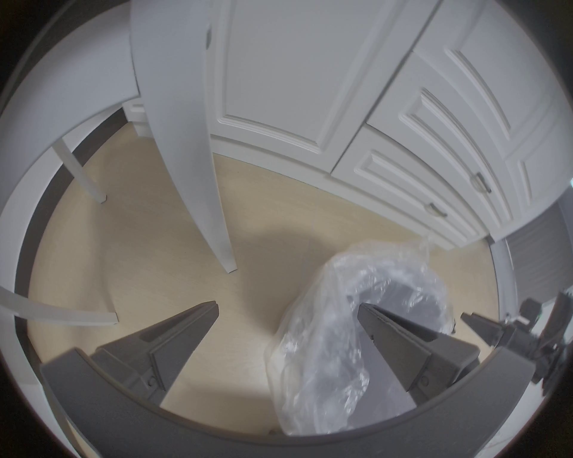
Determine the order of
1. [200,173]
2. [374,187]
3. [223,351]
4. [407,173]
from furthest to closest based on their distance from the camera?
[374,187]
[407,173]
[223,351]
[200,173]

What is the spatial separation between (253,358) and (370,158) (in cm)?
54.8

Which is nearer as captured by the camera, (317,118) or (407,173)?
(317,118)

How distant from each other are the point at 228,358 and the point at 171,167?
0.37m

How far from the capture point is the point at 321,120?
30.4 cm

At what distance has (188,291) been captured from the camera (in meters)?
0.29

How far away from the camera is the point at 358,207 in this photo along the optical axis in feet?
1.72

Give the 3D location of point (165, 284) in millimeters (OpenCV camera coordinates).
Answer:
(-274, 126, 284)

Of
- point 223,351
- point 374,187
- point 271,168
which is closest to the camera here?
point 223,351

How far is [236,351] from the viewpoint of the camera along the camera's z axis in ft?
0.87

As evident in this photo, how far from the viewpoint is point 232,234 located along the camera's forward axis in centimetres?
37.7

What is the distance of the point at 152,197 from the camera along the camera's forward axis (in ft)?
1.17

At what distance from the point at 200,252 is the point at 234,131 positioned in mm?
338

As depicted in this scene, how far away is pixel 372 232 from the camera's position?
492mm

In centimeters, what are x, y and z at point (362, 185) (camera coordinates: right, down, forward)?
(23.3, -13.4, 43.3)

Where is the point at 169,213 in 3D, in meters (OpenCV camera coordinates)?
(-0.314, -0.043, 0.353)

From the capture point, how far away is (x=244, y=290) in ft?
1.08

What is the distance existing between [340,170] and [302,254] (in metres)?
0.26

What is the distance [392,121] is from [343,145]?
131 mm

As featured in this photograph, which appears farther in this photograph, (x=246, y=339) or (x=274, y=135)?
(x=274, y=135)

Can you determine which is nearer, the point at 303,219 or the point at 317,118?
the point at 317,118

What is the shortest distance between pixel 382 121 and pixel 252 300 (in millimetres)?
484

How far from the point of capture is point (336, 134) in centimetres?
32.4
